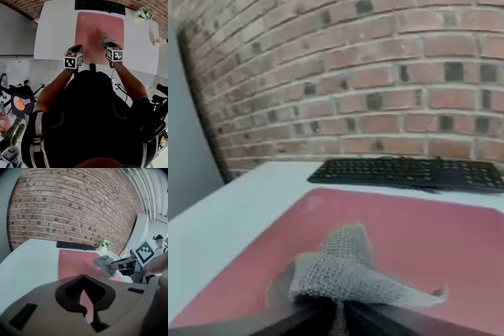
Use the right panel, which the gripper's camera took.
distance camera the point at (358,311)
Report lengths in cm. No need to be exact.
8 centimeters
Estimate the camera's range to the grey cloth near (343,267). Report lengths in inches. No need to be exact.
4 inches
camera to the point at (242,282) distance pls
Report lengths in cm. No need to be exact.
21 centimeters
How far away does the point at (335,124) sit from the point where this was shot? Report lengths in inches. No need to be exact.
22 inches
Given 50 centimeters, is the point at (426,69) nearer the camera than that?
yes
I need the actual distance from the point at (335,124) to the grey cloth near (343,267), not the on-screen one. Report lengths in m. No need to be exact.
0.49 meters
